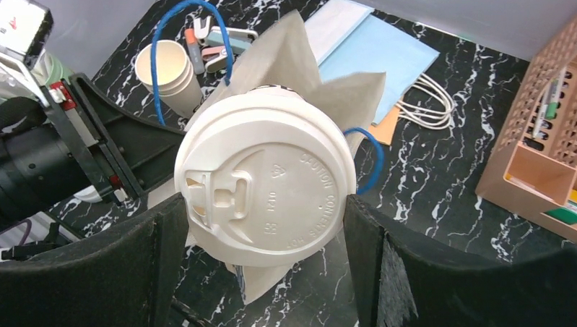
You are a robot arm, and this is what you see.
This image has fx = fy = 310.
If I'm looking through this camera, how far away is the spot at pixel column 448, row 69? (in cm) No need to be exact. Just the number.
62
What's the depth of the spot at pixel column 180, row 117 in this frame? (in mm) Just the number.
634
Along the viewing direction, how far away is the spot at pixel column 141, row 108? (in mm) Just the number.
650
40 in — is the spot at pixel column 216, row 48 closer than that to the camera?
Yes
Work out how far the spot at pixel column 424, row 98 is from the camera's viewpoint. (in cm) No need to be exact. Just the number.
60
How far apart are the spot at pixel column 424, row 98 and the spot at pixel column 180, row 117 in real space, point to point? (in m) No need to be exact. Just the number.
0.49
